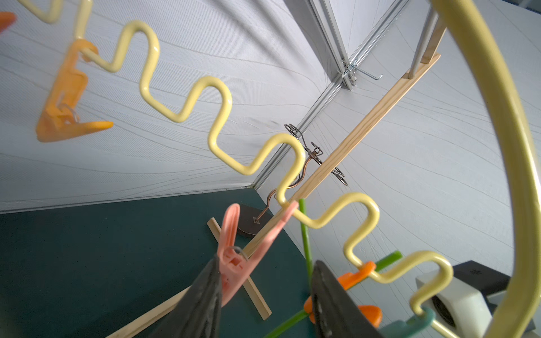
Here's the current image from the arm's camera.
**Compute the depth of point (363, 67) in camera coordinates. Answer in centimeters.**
69.4

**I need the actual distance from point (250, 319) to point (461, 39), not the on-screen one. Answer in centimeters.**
53.2

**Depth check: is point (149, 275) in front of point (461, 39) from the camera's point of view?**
No

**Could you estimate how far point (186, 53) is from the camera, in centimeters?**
33.5

